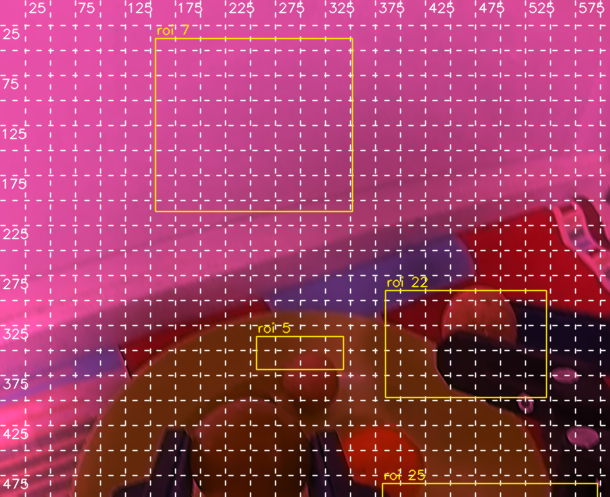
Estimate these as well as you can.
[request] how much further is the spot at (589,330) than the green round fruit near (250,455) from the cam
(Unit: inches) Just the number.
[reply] 1.6
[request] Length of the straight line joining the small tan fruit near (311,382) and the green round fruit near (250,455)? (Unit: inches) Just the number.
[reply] 5.4
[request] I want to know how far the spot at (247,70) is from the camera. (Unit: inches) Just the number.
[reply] 8.5
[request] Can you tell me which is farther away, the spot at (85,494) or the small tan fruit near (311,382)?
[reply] small tan fruit near (311,382)
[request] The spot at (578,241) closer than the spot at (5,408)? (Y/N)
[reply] N.
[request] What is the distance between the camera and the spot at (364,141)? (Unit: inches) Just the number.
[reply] 11.1
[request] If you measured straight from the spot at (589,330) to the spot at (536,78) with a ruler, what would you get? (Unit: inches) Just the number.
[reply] 10.4
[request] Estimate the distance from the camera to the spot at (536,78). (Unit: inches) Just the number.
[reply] 13.1
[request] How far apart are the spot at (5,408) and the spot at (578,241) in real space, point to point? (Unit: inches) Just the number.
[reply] 17.7
